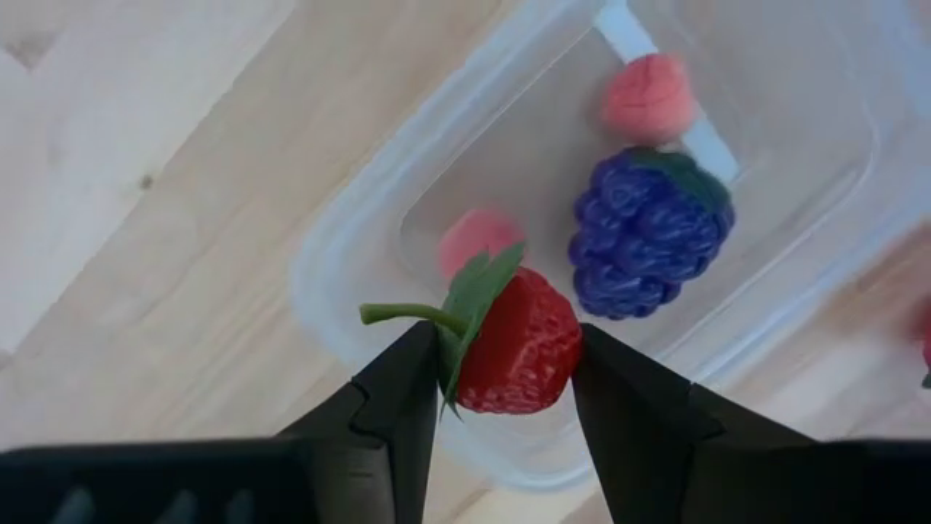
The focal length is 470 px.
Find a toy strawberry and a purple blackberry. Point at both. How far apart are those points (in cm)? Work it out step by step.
Toy strawberry: pixel (505, 320), depth ≈ 9.7 cm
Purple blackberry: pixel (655, 211), depth ≈ 13.9 cm
Difference in the image plane ≈ 5.5 cm
Depth difference = 13.9 − 9.7 = 4.2 cm
Total distance = √(difference in the image plane² + depth difference²) = √(5.5² + 4.2²) = 6.9 cm
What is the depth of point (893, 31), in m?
0.174
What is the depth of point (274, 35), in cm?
15.6
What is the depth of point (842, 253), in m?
0.201
